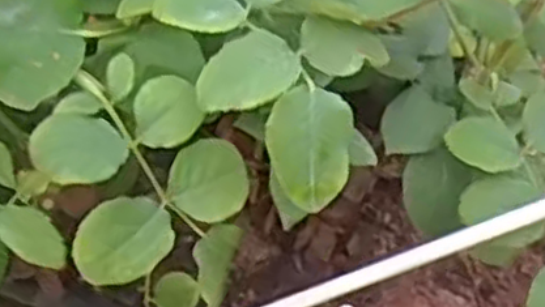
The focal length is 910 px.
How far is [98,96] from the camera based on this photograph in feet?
1.023

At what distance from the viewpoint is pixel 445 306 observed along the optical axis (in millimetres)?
569

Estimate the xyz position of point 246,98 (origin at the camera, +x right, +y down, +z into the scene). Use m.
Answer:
(-0.008, -0.018, 0.296)

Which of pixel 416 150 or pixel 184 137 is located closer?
pixel 184 137

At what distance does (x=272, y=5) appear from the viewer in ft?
1.032

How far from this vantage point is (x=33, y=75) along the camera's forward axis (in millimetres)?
308

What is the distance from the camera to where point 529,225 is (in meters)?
0.399

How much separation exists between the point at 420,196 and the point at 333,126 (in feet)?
0.489

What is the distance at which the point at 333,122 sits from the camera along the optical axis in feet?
0.983

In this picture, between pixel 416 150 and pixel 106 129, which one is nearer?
pixel 106 129

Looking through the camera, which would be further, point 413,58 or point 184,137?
point 413,58

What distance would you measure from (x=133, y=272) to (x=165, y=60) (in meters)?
0.075

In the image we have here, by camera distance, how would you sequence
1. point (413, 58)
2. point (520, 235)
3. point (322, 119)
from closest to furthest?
point (322, 119)
point (520, 235)
point (413, 58)

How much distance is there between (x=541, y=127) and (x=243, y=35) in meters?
0.195

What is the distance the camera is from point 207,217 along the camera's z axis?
1.052 ft

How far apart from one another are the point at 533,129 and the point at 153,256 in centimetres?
21.4

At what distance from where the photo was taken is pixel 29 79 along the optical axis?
30.7 centimetres

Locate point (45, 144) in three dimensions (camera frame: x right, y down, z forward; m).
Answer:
(-0.072, -0.003, 0.295)

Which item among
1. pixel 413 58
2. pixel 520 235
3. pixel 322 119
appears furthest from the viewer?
pixel 413 58

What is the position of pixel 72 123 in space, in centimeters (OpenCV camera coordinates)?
(-6.4, -1.0, 30.0)

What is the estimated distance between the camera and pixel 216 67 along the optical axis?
299 mm

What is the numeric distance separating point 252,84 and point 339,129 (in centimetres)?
3.2
